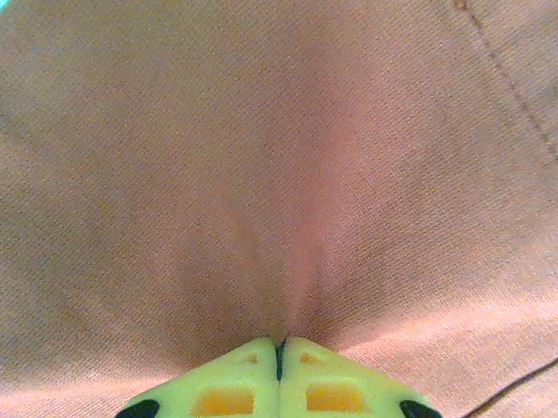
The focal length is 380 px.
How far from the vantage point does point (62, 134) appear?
0.256 ft

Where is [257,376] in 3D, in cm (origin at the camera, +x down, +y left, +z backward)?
(3.2, 0.4, -7.1)

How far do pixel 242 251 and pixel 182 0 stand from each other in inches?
2.08

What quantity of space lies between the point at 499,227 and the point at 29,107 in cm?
10.7

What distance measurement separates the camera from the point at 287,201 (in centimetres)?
8.5

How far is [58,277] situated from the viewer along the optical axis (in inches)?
3.41

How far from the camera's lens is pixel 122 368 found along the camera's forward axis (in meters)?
0.093

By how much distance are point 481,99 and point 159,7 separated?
69 millimetres

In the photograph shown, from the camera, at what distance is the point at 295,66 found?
0.254ft

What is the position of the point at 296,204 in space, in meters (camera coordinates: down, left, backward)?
(-0.001, -0.004, -0.086)

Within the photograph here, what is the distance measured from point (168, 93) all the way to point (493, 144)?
71 millimetres

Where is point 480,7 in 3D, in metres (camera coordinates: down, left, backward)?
(-0.041, -0.041, -0.077)

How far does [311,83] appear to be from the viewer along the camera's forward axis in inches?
3.10

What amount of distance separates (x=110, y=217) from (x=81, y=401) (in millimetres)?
51

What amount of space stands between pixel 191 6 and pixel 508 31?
6.4 cm

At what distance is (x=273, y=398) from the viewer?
0.210 ft

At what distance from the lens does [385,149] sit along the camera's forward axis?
0.275ft

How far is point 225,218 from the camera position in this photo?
8.5cm
